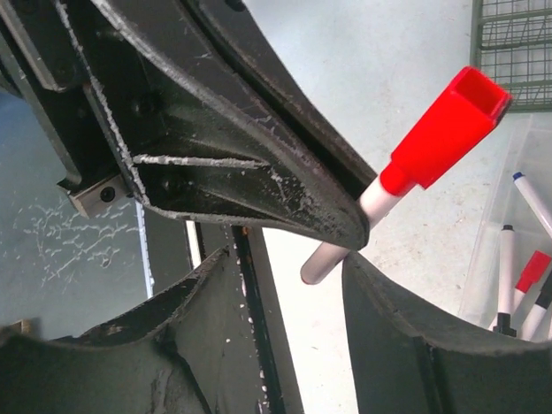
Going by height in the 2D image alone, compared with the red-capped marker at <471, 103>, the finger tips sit lower.
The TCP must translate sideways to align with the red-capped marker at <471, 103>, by 1.5 in right.
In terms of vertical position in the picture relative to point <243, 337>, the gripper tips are further up.
